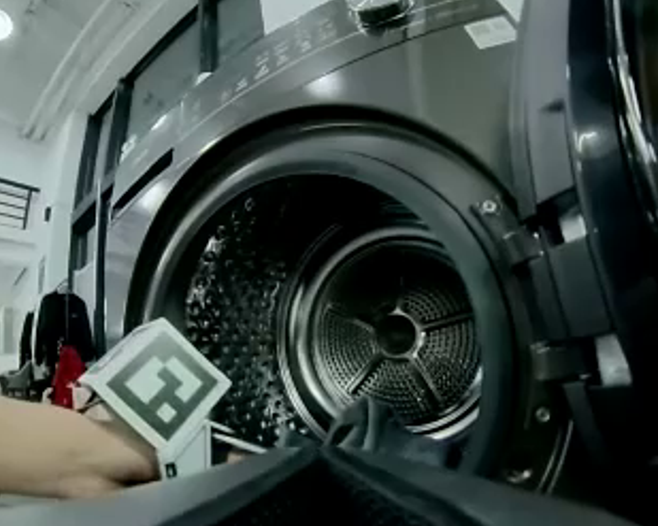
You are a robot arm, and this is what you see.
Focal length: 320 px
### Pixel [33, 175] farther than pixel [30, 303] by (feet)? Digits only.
1.9

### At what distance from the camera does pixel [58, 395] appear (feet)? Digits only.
7.0

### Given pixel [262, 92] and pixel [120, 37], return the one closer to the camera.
pixel [262, 92]

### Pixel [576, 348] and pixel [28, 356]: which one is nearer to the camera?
pixel [576, 348]

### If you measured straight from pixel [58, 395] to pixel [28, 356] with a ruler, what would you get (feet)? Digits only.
2.3

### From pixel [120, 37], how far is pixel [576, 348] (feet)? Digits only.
16.3

